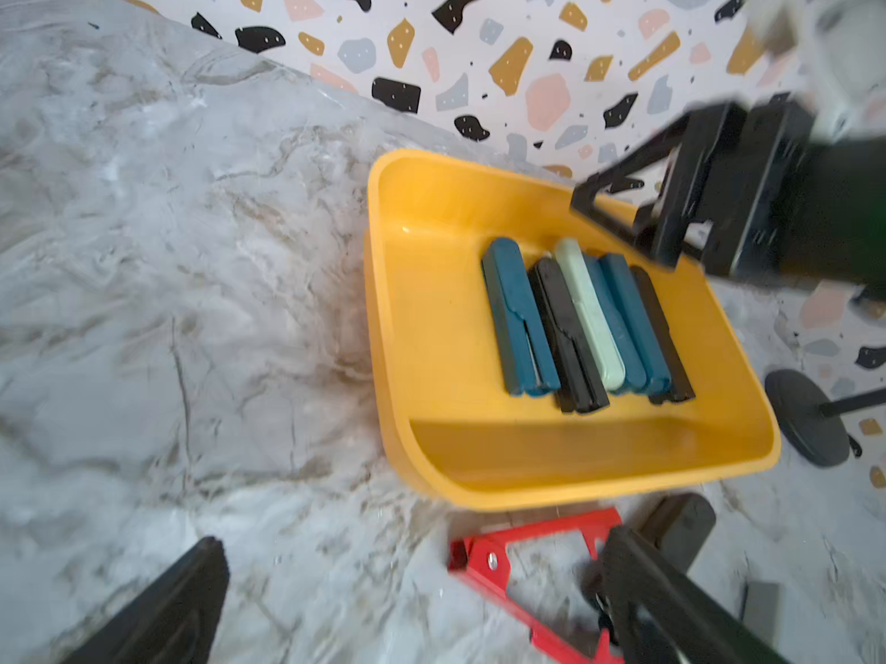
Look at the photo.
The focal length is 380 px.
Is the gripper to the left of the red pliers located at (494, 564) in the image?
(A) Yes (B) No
(A)
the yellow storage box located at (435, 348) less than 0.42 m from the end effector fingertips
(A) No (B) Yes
(B)
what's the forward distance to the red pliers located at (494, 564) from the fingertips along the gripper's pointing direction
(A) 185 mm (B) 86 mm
(B)
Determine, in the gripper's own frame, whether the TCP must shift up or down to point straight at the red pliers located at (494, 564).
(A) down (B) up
(A)
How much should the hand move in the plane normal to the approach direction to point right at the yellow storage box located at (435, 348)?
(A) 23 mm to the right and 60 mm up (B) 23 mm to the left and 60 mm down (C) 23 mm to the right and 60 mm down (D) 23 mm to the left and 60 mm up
(C)
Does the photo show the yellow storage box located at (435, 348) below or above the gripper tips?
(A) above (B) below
(A)
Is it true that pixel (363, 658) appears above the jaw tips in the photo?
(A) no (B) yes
(A)
